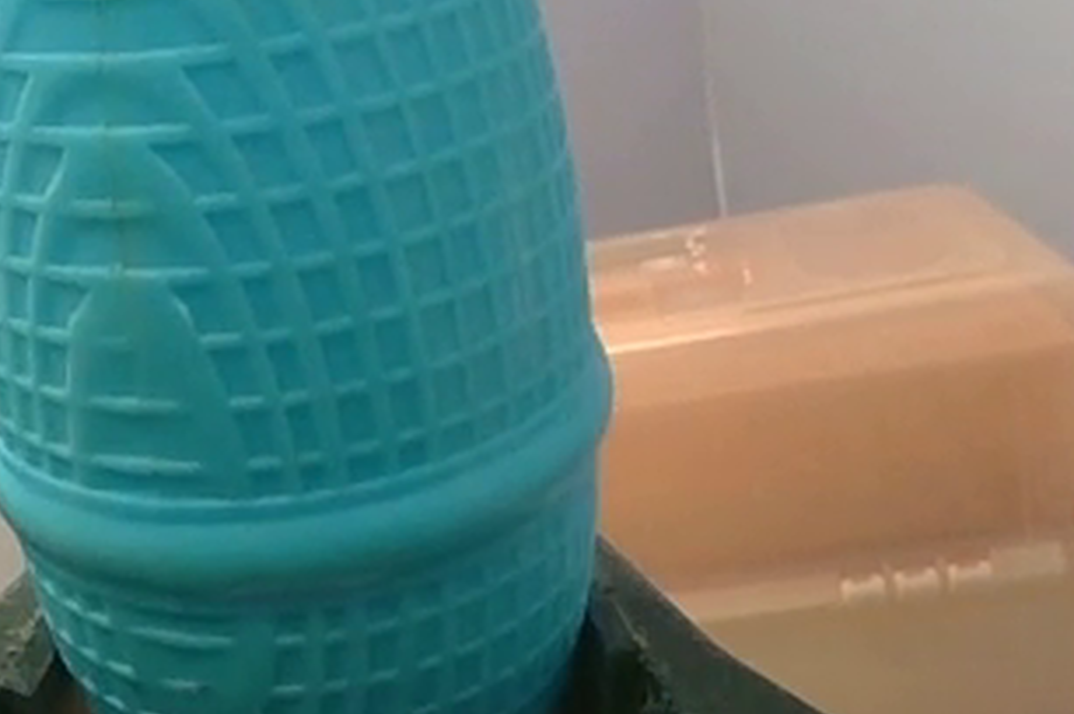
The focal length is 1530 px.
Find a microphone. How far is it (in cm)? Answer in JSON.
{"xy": [267, 204], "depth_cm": 8.5}
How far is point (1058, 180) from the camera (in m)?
0.732
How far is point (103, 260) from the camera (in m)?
0.087
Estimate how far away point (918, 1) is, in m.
0.777
